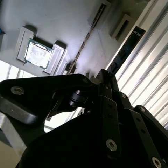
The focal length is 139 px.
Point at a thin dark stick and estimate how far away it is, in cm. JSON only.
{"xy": [128, 47], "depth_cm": 13.5}
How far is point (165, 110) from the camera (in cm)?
28.9
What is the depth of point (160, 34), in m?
0.214
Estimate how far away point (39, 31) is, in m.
0.204
